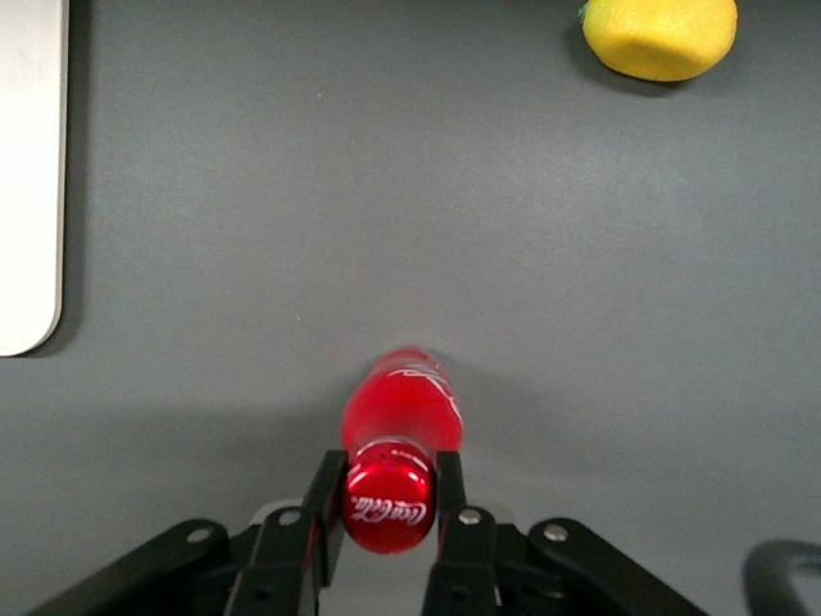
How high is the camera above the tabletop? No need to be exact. 0.32m.
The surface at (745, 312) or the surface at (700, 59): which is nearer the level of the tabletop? The surface at (745, 312).
